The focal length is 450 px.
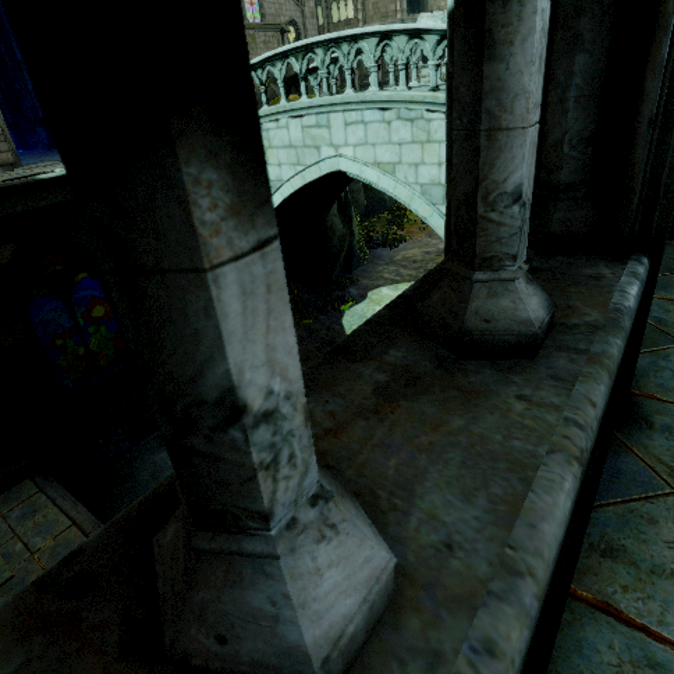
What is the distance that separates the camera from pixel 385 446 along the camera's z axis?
1.04 meters

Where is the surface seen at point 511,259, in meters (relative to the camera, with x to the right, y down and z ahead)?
(0.48, -0.21, 1.22)

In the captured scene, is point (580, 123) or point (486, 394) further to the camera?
point (580, 123)

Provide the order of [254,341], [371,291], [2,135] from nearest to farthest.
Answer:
[254,341]
[2,135]
[371,291]

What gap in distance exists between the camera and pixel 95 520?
30.1 ft

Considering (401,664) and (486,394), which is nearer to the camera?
(401,664)

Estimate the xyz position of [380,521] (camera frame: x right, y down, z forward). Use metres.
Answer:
(0.08, 0.35, 0.87)

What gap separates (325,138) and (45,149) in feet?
44.2

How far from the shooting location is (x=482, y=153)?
1098mm

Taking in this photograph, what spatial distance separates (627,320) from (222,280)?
58.0 inches

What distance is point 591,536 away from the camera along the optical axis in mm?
1851

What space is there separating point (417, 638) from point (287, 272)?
15204 mm

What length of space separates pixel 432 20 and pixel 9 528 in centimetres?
4884

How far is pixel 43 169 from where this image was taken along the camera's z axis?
33.8ft

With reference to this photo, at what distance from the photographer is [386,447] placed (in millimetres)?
1035

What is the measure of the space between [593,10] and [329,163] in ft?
32.0

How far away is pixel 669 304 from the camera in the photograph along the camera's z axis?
3.40 meters

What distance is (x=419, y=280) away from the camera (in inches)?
72.8

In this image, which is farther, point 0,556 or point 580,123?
point 0,556

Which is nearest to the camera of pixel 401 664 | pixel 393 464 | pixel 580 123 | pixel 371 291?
pixel 401 664

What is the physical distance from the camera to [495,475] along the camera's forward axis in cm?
94

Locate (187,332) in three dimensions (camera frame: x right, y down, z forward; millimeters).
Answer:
(-148, -5, 436)

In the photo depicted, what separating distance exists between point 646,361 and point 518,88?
8.02ft
